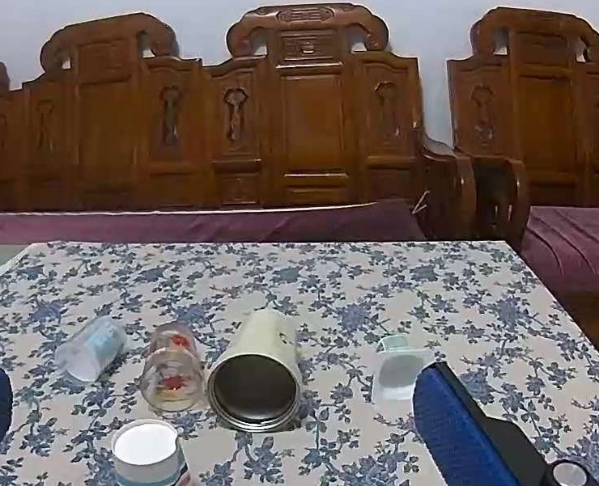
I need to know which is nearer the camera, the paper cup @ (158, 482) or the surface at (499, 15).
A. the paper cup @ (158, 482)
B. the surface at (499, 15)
A.
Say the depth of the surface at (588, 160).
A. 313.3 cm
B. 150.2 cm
B.
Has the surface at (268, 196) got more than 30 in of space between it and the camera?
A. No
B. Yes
B.
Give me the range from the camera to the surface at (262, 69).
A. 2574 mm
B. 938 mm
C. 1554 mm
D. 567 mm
C.
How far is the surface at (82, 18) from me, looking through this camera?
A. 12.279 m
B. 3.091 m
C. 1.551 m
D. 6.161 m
C.
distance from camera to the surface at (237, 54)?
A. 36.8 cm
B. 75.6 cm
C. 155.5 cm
C.
